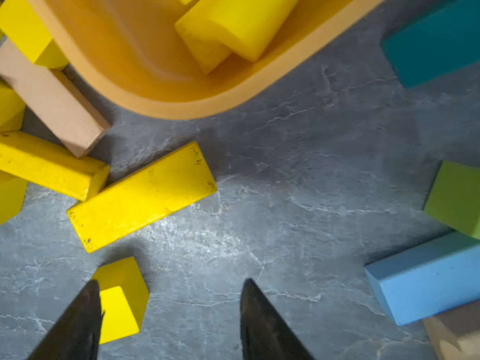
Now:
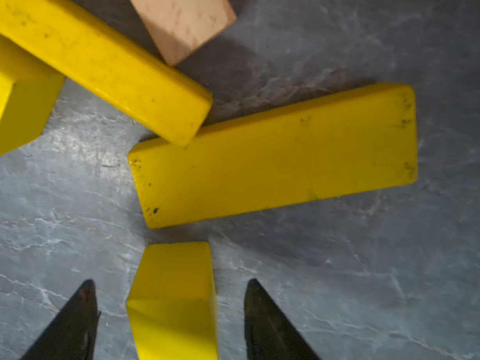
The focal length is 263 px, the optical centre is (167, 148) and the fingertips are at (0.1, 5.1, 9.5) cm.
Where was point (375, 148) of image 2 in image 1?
[190, 177]
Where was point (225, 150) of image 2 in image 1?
[116, 196]
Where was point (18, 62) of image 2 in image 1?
out of view
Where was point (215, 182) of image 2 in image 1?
[116, 215]
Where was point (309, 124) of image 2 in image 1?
[153, 172]
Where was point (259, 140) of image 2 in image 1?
[131, 186]
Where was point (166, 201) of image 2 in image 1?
[93, 233]
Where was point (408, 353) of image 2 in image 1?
[282, 305]
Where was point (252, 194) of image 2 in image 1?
[138, 217]
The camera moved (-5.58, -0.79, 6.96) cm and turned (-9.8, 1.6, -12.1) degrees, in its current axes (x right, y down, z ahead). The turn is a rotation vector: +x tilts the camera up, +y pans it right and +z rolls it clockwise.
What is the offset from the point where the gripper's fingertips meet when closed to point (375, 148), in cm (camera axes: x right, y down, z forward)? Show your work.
In image 1: (190, 177)
Lens distortion: small
With the camera's turn undone = (190, 177) rotated by (9.8, -1.6, 12.1) degrees = (181, 136)
Parallax in x = 181 - 375 = -194 px
Pixels from centre = 181 - 167 = 14 px
Depth = (focal length · move right - pixels from centre · move ahead) / parallax = (263 · (-5.58) - 14 · 6.96) / (-194) = (-1467.54 - 97.44) / (-194) = -1564.98 / (-194) = 8.1 cm
Right of the camera = (x - centre x) · depth / focal length = (375 - 167) · 8.1 / 263 = 6.4 cm
Down from the camera = (y - centre y) · depth / focal length = (148 - 148) · 8.1 / 263 = 0.0 cm
From the fingertips = (right, down, depth) - fingertips = (6.4, 0.0, 8.1) - (0.1, 5.1, 9.5) = (6.3, -5.1, -1.4) cm
If I closed now, would that point be between the fingertips? no
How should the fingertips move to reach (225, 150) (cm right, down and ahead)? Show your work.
In image 1: (116, 196)
Lens distortion: small
With the camera's turn undone = (116, 196) rotated by (9.8, -1.6, 12.1) degrees = (105, 139)
Parallax in x = 105 - 225 = -120 px
Pixels from centre = 105 - 167 = -62 px
Depth = (focal length · move right - pixels from centre · move ahead) / parallax = (263 · (-5.58) - (-62) · 6.96) / (-120) = (-1467.54 - (-431.52)) / (-120) = -1036.02 / (-120) = 8.6 cm
Right of the camera = (x - centre x) · depth / focal length = (225 - 167) · 8.6 / 263 = 1.9 cm
Down from the camera = (y - centre y) · depth / focal length = (150 - 148) · 8.6 / 263 = 0.1 cm
From the fingertips = (right, down, depth) - fingertips = (1.9, 0.1, 8.6) - (0.1, 5.1, 9.5) = (1.8, -5.0, -0.9) cm
If I closed now, would that point be between the fingertips? no
